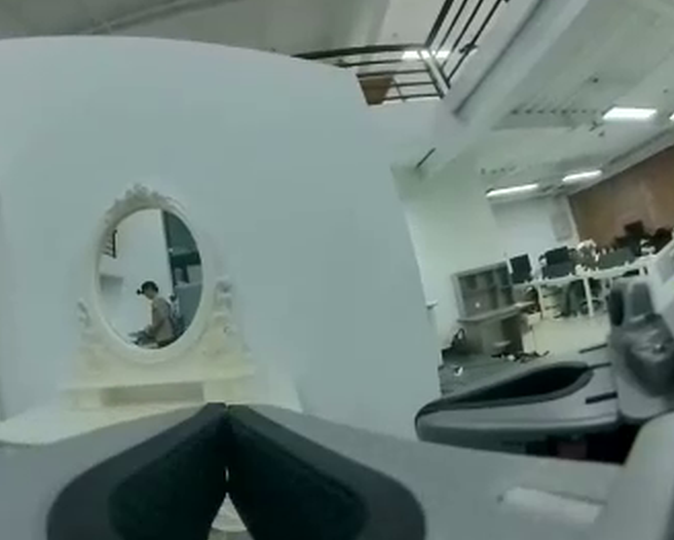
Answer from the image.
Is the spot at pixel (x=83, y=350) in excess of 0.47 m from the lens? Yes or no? yes
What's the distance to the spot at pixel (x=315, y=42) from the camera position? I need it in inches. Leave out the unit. 185.6
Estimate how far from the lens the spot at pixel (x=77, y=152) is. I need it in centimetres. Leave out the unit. 98.3
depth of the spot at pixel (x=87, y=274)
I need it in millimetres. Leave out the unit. 925
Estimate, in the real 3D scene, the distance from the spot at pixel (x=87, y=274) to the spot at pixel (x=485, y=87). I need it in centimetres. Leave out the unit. 380.2
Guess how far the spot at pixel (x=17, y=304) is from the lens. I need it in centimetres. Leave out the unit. 83.9
